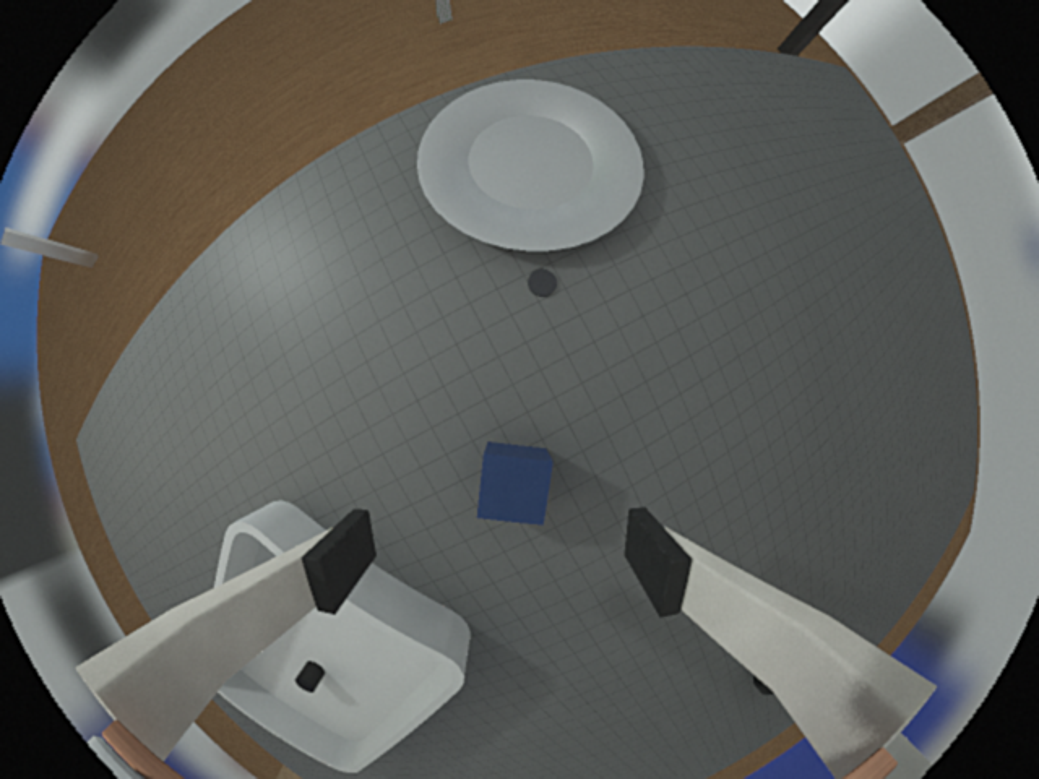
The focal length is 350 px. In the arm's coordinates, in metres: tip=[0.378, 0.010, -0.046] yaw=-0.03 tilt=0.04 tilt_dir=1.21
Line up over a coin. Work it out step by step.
Coin: pixel (541, 283)
Going straight down, the gripper lands at: (500, 497)
Gap right in the picture ≈ 0.026 m
Gap up in the picture ≈ 0.124 m
Picture right, in the arm's axes = (cos(yaw), sin(yaw)) = (cos(-0.03), sin(-0.03)) = (1.000, -0.030)
Picture up, in the arm's axes = (-sin(yaw), cos(yaw)) = (0.030, 1.000)
Move = gap right × picture right + gap up × picture up = 0.026 × (1.000, -0.030) + 0.124 × (0.030, 1.000) = (0.030, 0.123) m
Goal = tip + move = (0.378, 0.010) + (0.030, 0.123) = (0.408, 0.133) m
Distance to move = √(0.030² + 0.123²) = 0.127 m
Lined up already (within 0.02 m)? 0.127 ≥ 0.02, so no
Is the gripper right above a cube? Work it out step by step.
Cube: pixel (515, 484)
Going straight down, the gripper lands at: (500, 497)
Gap right in the picture ≈ 0.008 m
Gap up in the picture ≈ 0.007 m
Picture right, in the arm's axes = (cos(yaw), sin(yaw)) = (cos(-0.03), sin(-0.03)) = (1.000, -0.030)
Picture up, in the arm's axes = (-sin(yaw), cos(yaw)) = (0.030, 1.000)
Move = gap right × picture right + gap up × picture up = 0.008 × (1.000, -0.030) + 0.007 × (0.030, 1.000) = (0.008, 0.007) m
Goal = tip + move = (0.378, 0.010) + (0.008, 0.007) = (0.386, 0.017) m
Distance to move = √(0.008² + 0.007²) = 0.011 m
Lined up (within 0.02 m)? 0.011 < 0.02, so yes
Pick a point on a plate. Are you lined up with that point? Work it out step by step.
Plate: pixel (530, 166)
Going straight down, the gripper lands at: (500, 497)
Gap right in the picture ≈ 0.022 m
Gap up in the picture ≈ 0.213 m
Picture right, in the arm's axes = (cos(yaw), sin(yaw)) = (cos(-0.03), sin(-0.03)) = (1.000, -0.030)
Picture up, in the arm's axes = (-sin(yaw), cos(yaw)) = (0.030, 1.000)
Move = gap right × picture right + gap up × picture up = 0.022 × (1.000, -0.030) + 0.213 × (0.030, 1.000) = (0.028, 0.212) m
Goal = tip + move = (0.378, 0.010) + (0.028, 0.212) = (0.406, 0.222) m
Distance to move = √(0.028² + 0.212²) = 0.214 m
Lined up (within 0.02 m)? 0.214 ≥ 0.02, so no
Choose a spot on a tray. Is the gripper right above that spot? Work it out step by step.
Tray: pixel (344, 654)
Going straight down, the gripper lands at: (500, 497)
Gap right in the picture ≈ -0.145 m
Gap up in the picture ≈ -0.172 m
Picture right, in the arm's axes = (cos(yaw), sin(yaw)) = (cos(-0.03), sin(-0.03)) = (1.000, -0.030)
Picture up, in the arm's axes = (-sin(yaw), cos(yaw)) = (0.030, 1.000)
Move = gap right × picture right + gap up × picture up = -0.145 × (1.000, -0.030) + (-0.172) × (0.030, 1.000) = (-0.150, -0.168) m
Goal = tip + move = (0.378, 0.010) + (-0.150, -0.168) = (0.228, -0.158) m
Distance to move = √((-0.150)² + (-0.168)²) = 0.225 m
Lined up (within 0.02 m)? 0.225 ≥ 0.02, so no
